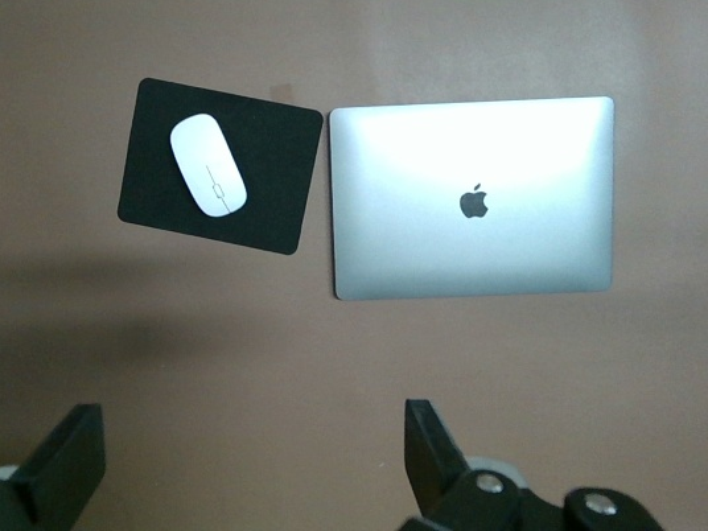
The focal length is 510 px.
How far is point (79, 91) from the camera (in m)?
0.56
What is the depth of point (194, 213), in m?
0.57
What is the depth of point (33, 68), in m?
0.56
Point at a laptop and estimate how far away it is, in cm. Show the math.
Position in the image: (472, 197)
Edges: (333, 204), (612, 193)
Apparent size = √((612 − 333)² + (204 − 193)²) = 279 px
Actual size ≈ 30.3 cm
Depth = focal length × actual size ÷ apparent size = 510 × 30.3 ÷ 279 = 55.4 cm
